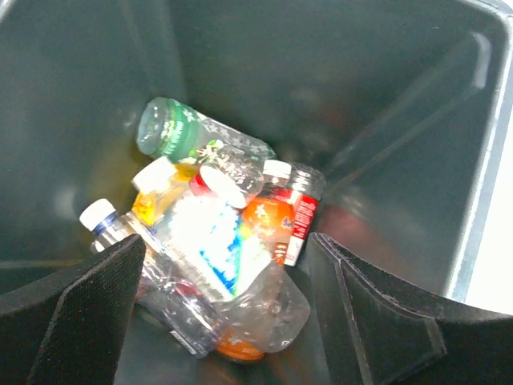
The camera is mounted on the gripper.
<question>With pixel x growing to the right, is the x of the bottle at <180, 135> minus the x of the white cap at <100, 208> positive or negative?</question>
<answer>Positive.</answer>
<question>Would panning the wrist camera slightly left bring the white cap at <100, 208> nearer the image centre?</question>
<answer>Yes.</answer>
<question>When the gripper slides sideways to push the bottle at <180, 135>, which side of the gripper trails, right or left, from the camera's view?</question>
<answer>Right.</answer>
